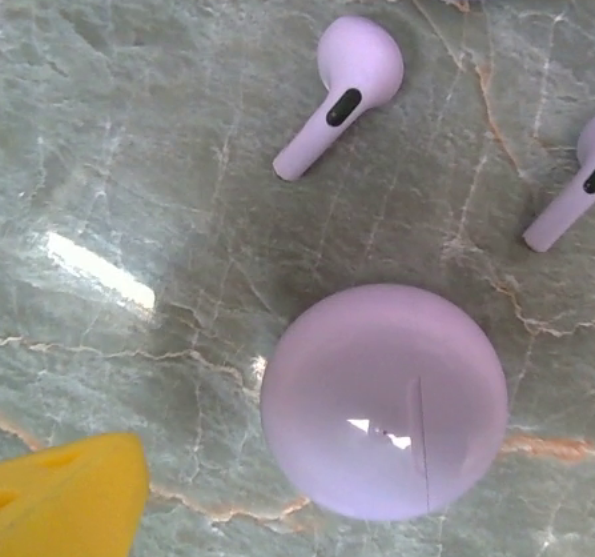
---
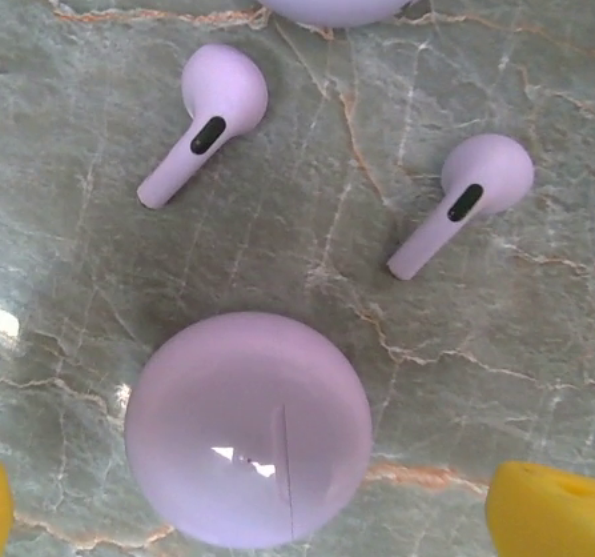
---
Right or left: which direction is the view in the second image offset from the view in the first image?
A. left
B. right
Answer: B.
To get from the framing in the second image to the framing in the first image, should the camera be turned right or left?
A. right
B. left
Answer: B.
